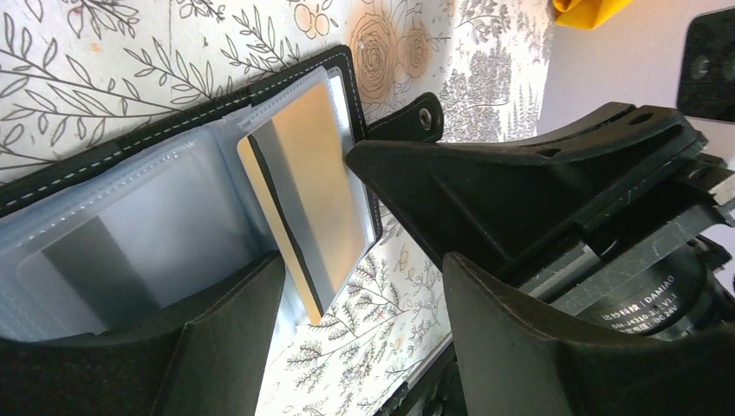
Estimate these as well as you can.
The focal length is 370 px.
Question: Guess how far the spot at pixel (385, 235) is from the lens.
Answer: About 22.5 centimetres

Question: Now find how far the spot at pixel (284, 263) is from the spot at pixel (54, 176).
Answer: About 7.5 centimetres

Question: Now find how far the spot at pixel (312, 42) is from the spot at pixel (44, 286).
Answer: About 11.7 centimetres

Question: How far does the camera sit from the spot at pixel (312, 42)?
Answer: About 14.7 centimetres

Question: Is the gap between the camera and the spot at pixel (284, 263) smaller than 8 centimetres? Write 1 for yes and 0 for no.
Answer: 0

